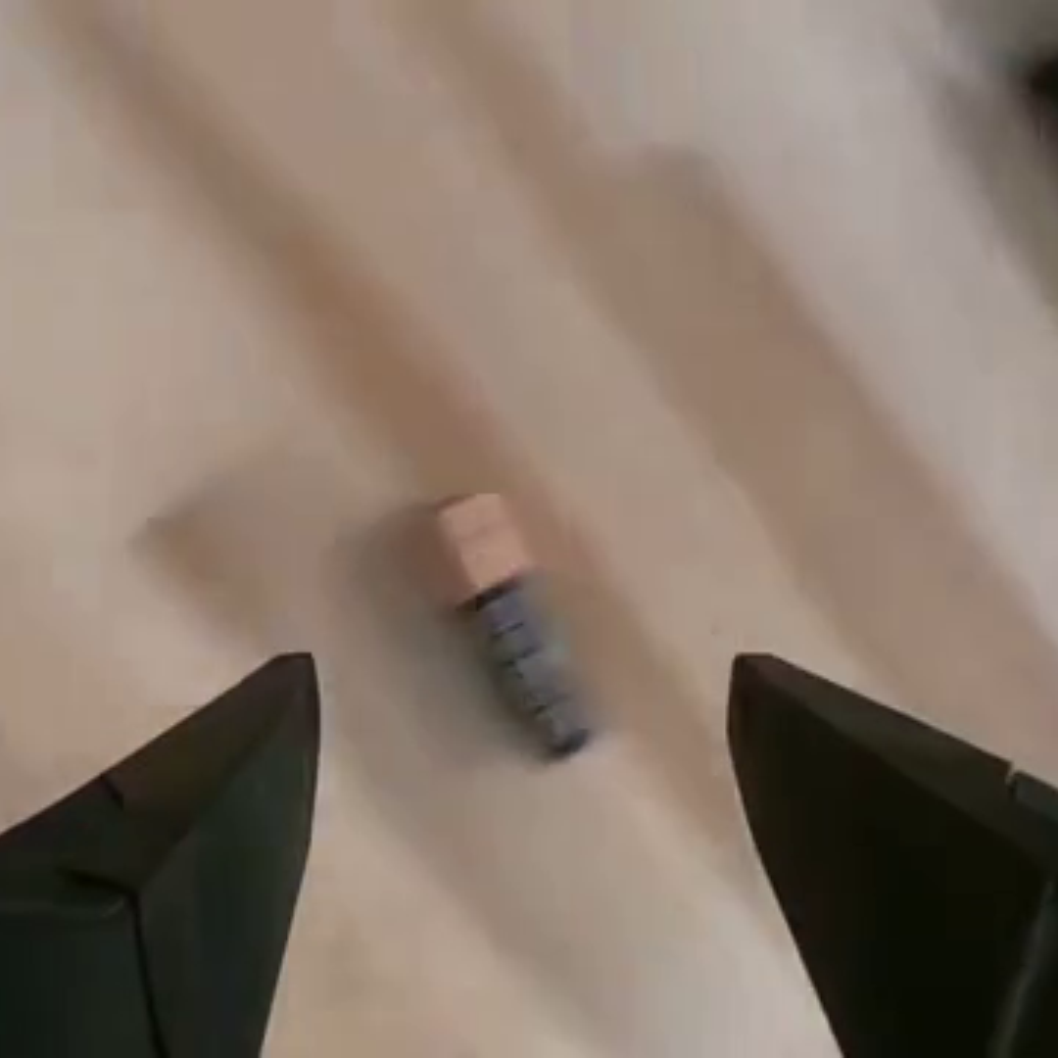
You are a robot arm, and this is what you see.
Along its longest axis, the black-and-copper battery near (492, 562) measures 5 centimetres.
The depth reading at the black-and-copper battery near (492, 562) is 16 centimetres.
